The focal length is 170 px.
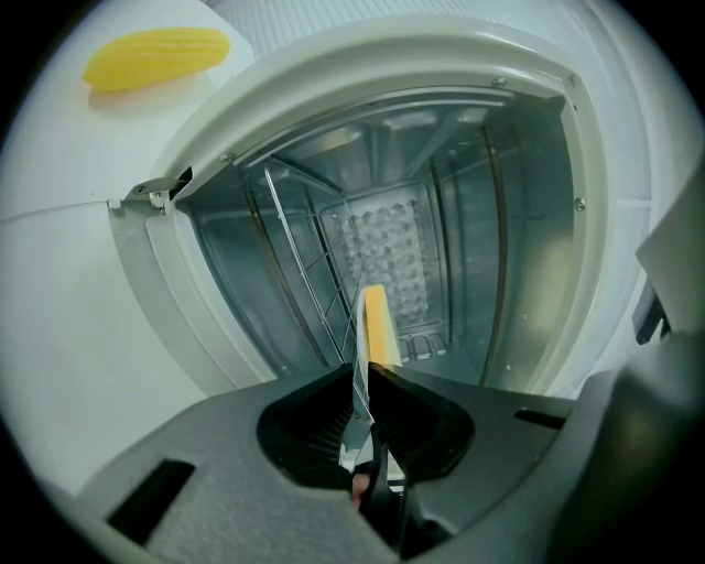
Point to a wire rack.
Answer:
[301, 261]

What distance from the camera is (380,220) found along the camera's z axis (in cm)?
27.6

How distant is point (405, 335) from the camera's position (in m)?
0.35

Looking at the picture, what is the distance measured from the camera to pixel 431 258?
286 millimetres

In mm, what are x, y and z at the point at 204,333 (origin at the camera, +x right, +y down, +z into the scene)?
(-93, 32, 79)

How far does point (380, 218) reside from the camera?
10.83 inches

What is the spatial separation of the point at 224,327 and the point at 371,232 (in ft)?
0.84

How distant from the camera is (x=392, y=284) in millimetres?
323

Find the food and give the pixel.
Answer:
[379, 325]

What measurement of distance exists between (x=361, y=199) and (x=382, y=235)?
7.1 centimetres

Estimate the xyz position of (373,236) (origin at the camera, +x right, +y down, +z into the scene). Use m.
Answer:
(0.031, -0.082, 0.289)

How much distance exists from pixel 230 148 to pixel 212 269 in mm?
69

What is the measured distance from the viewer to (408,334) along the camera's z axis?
1.140 feet

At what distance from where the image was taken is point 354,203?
26.6cm

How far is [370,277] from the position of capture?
0.32m

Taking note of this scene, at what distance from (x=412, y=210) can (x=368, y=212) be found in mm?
75
